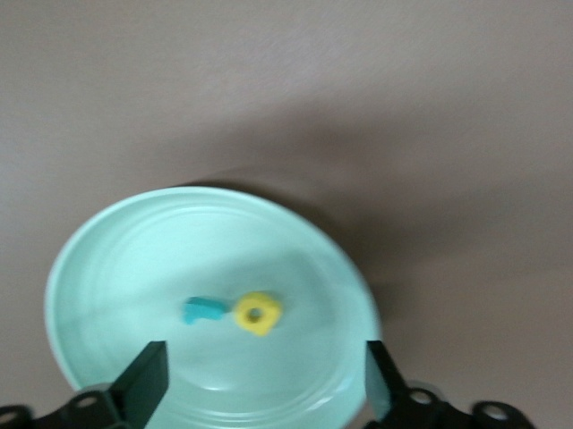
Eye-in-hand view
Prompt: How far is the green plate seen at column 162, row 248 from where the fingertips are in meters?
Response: I'd put it at 0.086 m.

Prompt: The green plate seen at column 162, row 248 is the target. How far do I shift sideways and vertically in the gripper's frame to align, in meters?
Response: Shift 0.064 m to the left and 0.042 m up.

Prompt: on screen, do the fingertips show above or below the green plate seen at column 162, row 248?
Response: The fingertips appear below the green plate seen at column 162, row 248 in the image.

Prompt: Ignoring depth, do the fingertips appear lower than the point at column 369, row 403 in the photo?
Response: No.

